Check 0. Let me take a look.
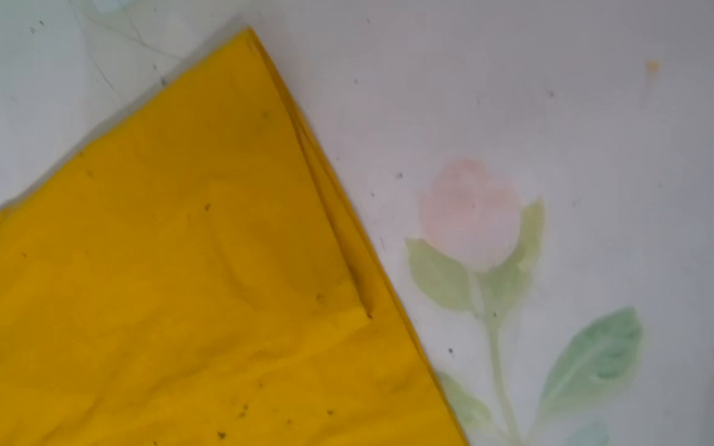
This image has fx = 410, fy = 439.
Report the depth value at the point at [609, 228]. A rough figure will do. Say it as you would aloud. twenty centimetres
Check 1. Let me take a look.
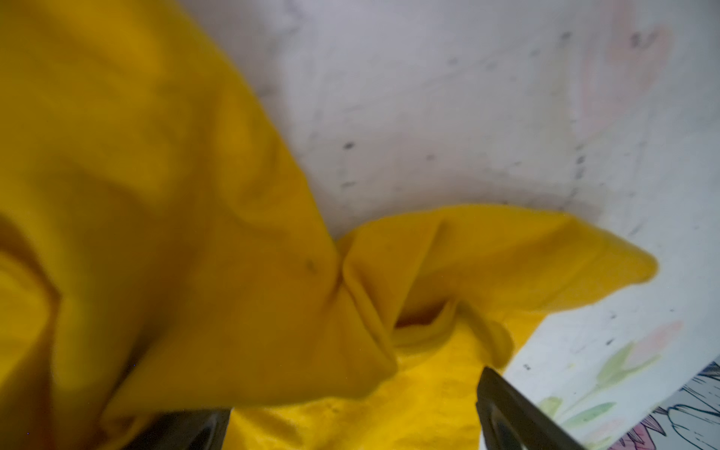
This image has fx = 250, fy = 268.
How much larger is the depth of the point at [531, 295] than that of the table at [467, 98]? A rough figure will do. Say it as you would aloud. four centimetres
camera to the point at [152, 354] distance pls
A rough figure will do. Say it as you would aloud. seven centimetres
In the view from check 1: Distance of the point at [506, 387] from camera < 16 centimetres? yes
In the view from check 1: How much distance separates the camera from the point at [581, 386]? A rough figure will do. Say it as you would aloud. eighteen centimetres
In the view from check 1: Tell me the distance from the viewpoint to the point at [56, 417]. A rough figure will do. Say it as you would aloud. six centimetres
